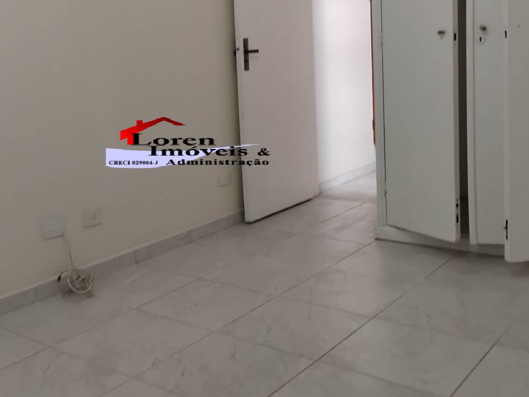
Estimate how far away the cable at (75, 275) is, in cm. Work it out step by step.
Opposite edges: (60, 236), (94, 289)
Physical size ~ 29.2 cm
Size in the image = sqrt((94 - 60)**2 + (289 - 236)**2) = 63 px
Focal length ~ 650 px
Depth = focal length * physical size / size in the image = 650 * 29.2 / 63 = 301.3 cm
